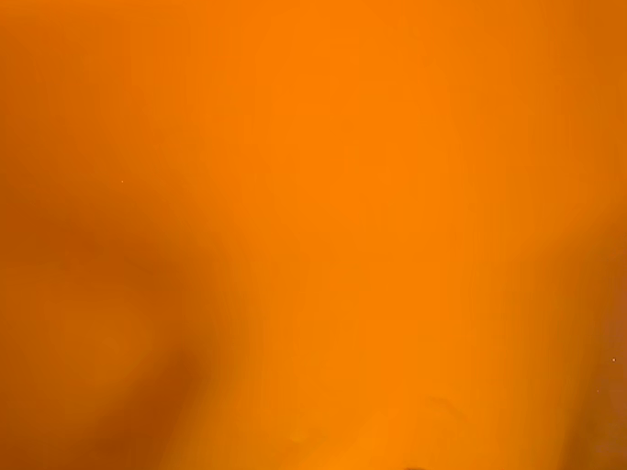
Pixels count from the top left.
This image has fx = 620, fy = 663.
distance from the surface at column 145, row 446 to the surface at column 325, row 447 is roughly 0.044 m
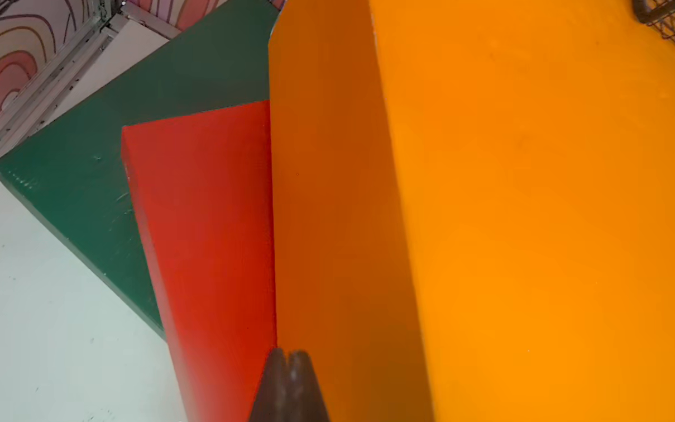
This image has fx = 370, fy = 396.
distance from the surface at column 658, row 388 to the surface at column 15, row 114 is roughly 0.594 m
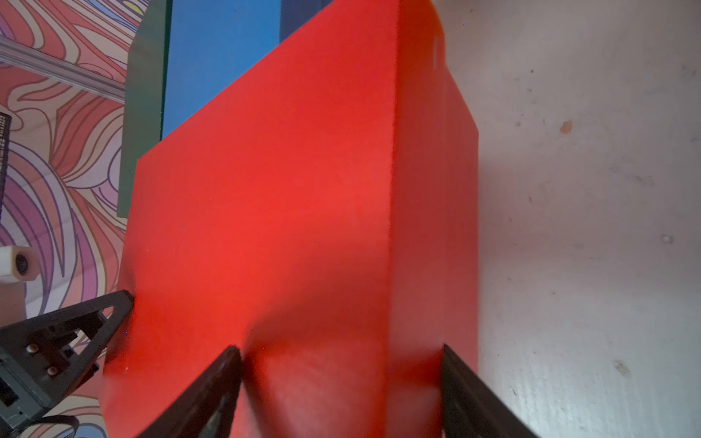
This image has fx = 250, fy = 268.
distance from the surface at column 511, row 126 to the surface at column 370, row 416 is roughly 0.201 m
